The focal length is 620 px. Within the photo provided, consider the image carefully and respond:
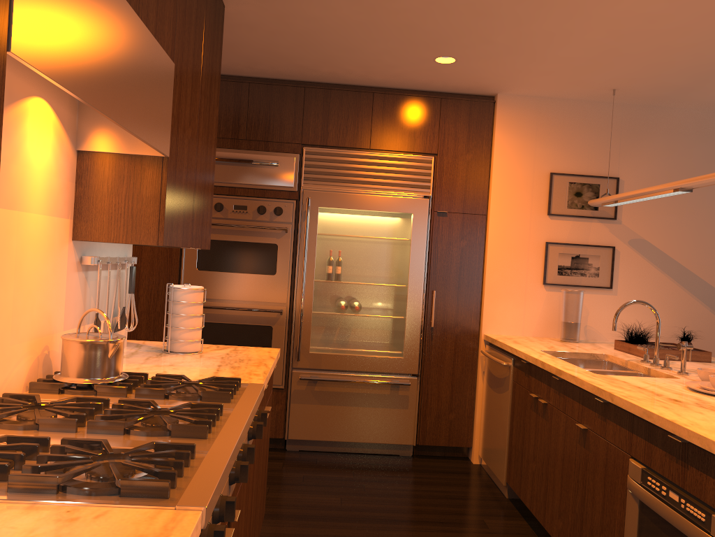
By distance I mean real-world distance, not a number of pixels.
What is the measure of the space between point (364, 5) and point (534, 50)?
1058mm

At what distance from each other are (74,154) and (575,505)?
247 centimetres

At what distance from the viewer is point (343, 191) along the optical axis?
4298 mm

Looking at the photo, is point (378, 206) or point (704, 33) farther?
point (378, 206)

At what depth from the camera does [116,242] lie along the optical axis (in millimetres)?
2112

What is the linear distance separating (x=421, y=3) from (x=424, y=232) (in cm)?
173

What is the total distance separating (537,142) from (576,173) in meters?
0.35

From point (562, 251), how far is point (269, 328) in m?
2.12

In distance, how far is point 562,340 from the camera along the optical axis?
13.7 feet

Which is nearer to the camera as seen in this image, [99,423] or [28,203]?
[99,423]

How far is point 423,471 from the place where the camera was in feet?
13.5

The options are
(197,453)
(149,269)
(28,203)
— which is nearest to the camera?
(197,453)

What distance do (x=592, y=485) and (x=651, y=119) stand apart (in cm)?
287

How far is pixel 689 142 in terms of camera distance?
14.4 feet

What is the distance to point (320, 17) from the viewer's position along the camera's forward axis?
3.16 meters

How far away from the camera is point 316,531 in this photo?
3.11m

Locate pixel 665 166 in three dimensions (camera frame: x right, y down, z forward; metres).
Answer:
(2.18, -0.72, 4.39)

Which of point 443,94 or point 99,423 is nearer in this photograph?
point 99,423

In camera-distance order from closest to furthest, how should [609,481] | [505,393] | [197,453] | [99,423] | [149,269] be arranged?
[197,453], [99,423], [609,481], [505,393], [149,269]

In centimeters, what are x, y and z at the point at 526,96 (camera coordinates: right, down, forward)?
(118, -120, 433)

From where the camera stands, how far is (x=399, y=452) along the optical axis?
4.42 meters

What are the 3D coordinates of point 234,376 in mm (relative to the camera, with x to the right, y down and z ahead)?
(-449, 395, 2267)

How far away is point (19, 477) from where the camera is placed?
1.10 meters
